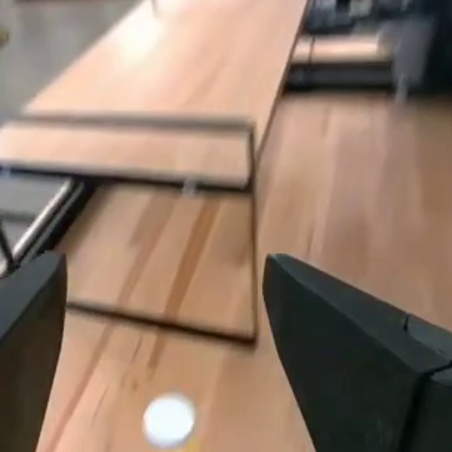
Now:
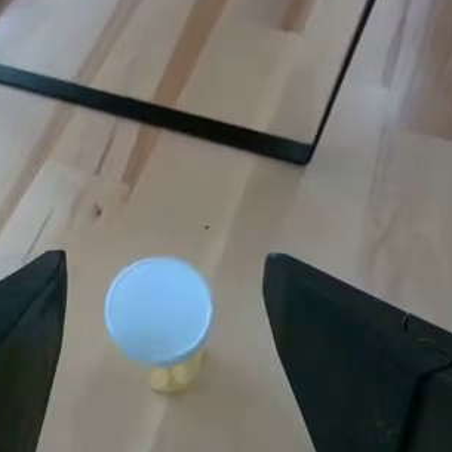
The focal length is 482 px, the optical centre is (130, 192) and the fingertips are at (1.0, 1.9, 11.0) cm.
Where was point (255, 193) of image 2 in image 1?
[227, 369]
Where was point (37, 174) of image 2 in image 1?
[97, 365]
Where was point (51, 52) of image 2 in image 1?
[100, 289]
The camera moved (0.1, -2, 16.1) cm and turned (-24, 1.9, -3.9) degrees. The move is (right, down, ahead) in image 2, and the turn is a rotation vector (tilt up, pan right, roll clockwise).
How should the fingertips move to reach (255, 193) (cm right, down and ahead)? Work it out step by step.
Same point in image 1: (227, 369)
Lens distortion: small
Without the rotation = (227, 369) rotated by (24, -1.9, 3.9) degrees = (200, 165)
Shift in x = 200 - 255 = -55 px
Pixels from centre = 200 - 130 = 70 px
Depth = (focal length · move right - pixels from centre · move ahead) / shift = (482 · 0.1 - 70 · 16.1) / (-55) = (48.2 - 1127) / (-55) = -1078.8 / (-55) = 19.6 cm
Right of the camera = (x - centre x) · depth / focal length = (255 - 130) · 19.6 / 482 = 5.1 cm
Down from the camera = (y - centre y) · depth / focal length = (193 - 192) · 19.6 / 482 = 0.0 cm
Offset = (right, down, depth) - fingertips = (5.1, 0.0, 19.6) - (1.0, 1.9, 11.0) = (4.1, -1.9, 8.6) cm
Would the fingertips close on that exact spot? no
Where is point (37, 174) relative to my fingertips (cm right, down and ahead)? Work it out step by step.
Same point in image 1: (97, 365)
Lens distortion: small
Without the rotation = (97, 365) rotated by (24, -1.9, 3.9) degrees = (79, 153)
Shift in x = 79 - 37 = 42 px
Pixels from centre = 79 - 130 = -51 px
Depth = (focal length · move right - pixels from centre · move ahead) / shift = (482 · 0.1 - (-51) · 16.1) / 42 = (48.2 - (-821.1)) / 42 = 869.3 / 42 = 20.7 cm
Right of the camera = (x - centre x) · depth / focal length = (37 - 130) · 20.7 / 482 = -4.0 cm
Down from the camera = (y - centre y) · depth / focal length = (174 - 192) · 20.7 / 482 = -0.8 cm
Offset = (right, down, depth) - fingertips = (-4.0, -0.8, 20.7) - (1.0, 1.9, 11.0) = (-5.0, -2.7, 9.7) cm
Would the fingertips close on that exact spot? no
